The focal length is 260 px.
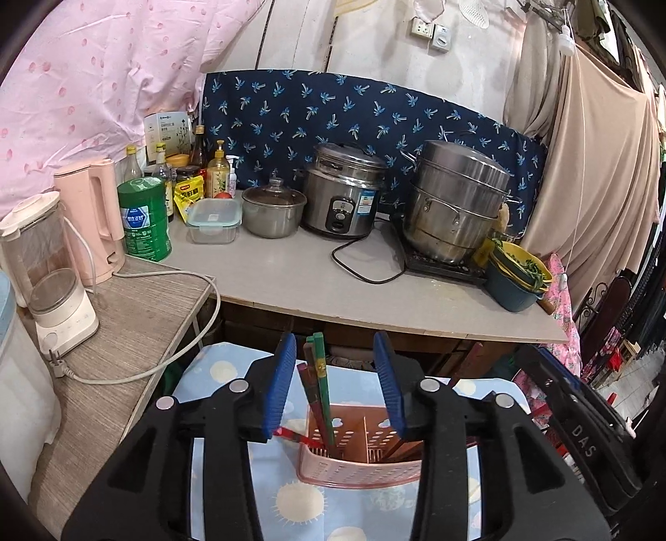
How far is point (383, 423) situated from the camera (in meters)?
0.251

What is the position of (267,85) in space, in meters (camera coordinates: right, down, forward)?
(-0.244, -0.676, 0.735)

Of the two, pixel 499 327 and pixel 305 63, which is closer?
pixel 499 327

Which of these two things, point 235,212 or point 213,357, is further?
point 235,212

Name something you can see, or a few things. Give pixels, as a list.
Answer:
- blue sun-print cloth (299, 507)

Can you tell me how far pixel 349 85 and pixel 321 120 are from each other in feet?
0.558

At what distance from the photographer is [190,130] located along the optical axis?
784 mm

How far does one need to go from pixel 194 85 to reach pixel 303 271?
0.812 metres

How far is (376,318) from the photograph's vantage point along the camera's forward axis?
1.683 ft

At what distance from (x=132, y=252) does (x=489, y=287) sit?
3.223 feet

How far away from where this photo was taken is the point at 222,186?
771 millimetres

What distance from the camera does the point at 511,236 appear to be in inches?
30.00

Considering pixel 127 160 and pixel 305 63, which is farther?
pixel 305 63

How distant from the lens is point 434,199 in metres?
0.610

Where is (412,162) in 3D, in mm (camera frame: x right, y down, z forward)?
(296, -406, 874)

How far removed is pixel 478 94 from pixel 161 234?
1.265 m

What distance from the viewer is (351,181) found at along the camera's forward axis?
666 millimetres

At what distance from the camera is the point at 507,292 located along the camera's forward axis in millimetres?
618
